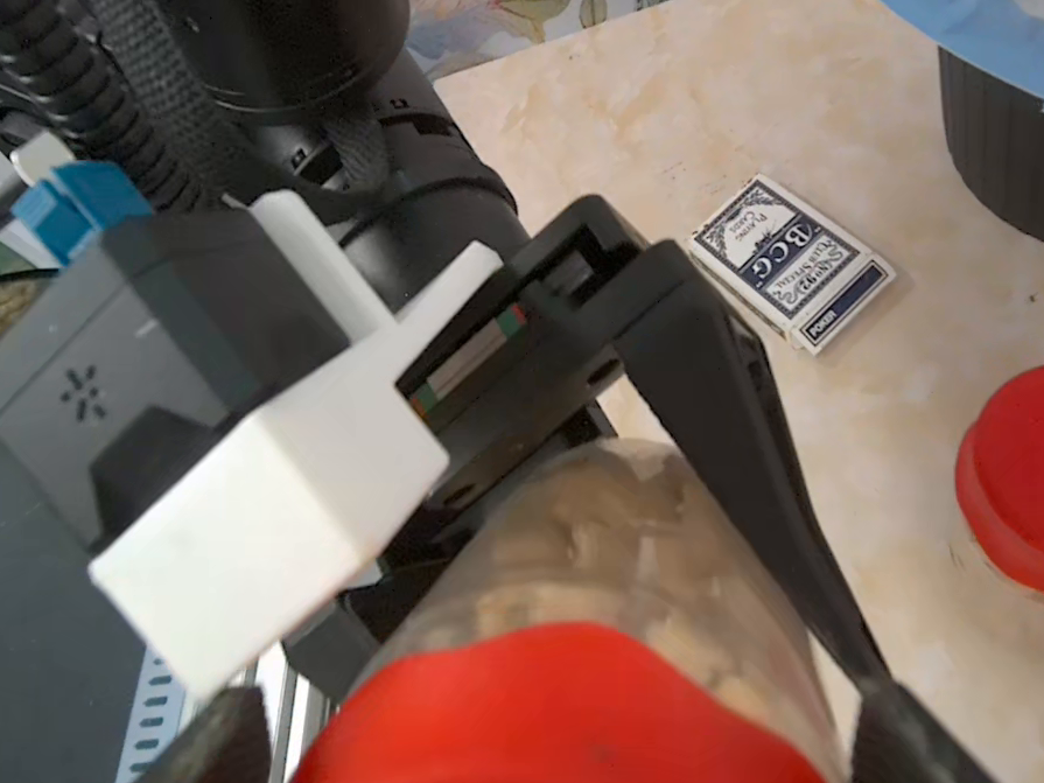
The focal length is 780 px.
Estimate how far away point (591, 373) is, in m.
0.16
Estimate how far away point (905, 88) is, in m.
0.51
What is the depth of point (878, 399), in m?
0.41
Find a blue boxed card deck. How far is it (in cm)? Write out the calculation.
Pixel: (792, 261)
Endpoints: (729, 201), (853, 321)
Span in the image = √((853 - 729)² + (321 - 201)²) = 173 px
Real span ≈ 10.3 cm
Depth = focal length × real span / span in the image = 780 × 10.3 / 173 = 46.4 cm
